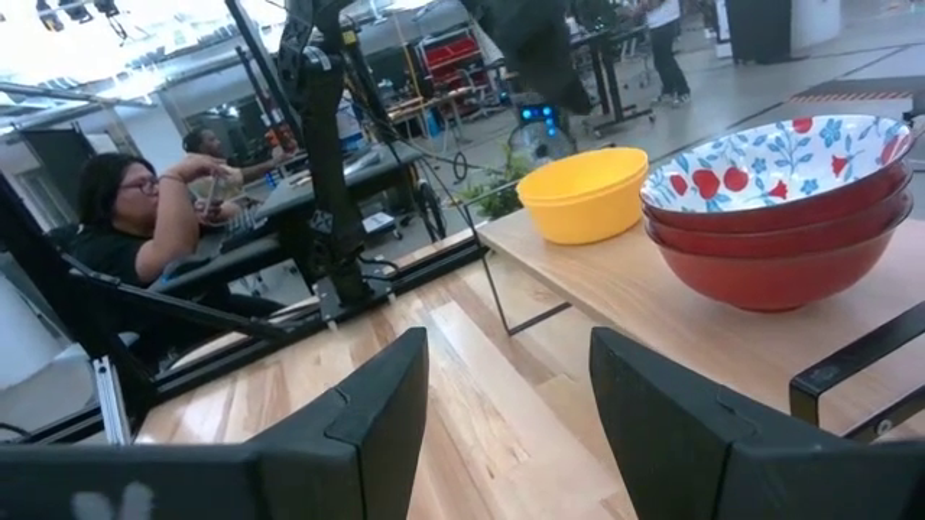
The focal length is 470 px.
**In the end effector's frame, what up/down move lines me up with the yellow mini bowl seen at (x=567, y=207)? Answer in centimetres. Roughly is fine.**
4 centimetres down.

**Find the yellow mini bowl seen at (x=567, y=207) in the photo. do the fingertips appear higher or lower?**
Lower.

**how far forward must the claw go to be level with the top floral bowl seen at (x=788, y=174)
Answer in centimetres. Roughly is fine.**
18 centimetres.

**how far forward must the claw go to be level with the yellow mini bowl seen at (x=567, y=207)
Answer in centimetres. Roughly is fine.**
29 centimetres.

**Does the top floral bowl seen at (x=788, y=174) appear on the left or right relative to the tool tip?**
Right.

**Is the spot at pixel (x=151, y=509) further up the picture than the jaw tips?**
Nope.

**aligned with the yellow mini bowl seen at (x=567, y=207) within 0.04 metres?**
Nope.

